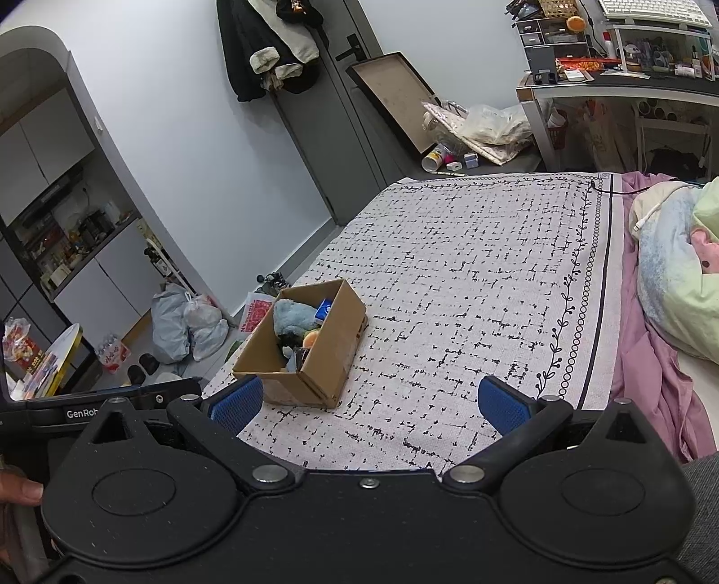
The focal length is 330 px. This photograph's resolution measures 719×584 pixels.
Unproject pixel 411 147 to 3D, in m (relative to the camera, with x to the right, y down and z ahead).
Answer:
(0.145, -0.505, 1.056)

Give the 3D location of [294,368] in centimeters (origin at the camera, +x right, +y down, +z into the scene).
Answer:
(-12.5, 12.0, 54.2)

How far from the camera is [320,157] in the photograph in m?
1.778

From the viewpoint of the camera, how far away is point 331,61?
4.202 ft

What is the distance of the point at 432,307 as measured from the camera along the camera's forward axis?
1.796 ft

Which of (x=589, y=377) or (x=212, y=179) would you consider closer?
(x=589, y=377)

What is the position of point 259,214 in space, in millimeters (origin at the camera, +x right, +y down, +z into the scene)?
(-582, -438, 1686)

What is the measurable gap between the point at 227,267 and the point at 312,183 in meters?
0.735

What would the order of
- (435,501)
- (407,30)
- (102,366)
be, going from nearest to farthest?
(435,501), (407,30), (102,366)

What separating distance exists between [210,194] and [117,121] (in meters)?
0.612

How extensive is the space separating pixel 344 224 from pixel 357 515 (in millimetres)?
2096

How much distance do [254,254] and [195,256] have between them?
0.335m

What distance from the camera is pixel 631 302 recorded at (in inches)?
13.82

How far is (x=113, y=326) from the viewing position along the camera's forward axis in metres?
2.034

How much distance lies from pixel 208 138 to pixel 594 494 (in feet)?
5.815

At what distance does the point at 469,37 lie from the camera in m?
0.913

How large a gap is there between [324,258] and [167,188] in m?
1.010

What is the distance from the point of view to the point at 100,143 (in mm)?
1068

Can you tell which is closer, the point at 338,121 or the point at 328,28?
the point at 328,28

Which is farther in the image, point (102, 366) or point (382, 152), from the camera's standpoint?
point (102, 366)

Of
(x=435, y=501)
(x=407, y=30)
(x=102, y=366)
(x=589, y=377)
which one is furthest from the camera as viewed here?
(x=102, y=366)

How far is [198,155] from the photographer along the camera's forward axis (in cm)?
136.7

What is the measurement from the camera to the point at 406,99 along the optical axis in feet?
3.550
